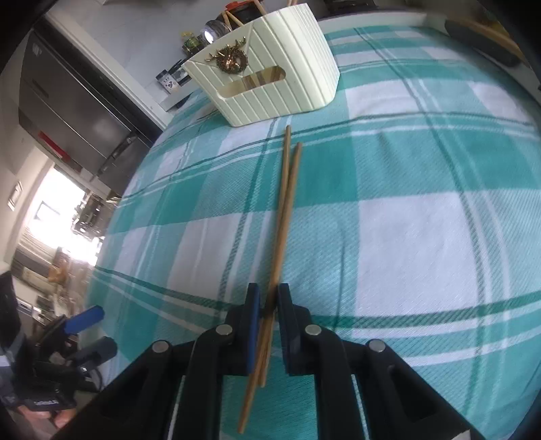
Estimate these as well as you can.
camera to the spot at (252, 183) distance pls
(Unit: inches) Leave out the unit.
7.4

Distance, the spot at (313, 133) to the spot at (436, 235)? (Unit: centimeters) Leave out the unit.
14.6

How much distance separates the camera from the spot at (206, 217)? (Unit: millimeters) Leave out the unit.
201

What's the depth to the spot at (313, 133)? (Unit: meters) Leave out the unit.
0.184

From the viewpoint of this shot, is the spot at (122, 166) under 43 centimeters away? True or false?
false

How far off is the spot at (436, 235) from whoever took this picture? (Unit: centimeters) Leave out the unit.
9.4

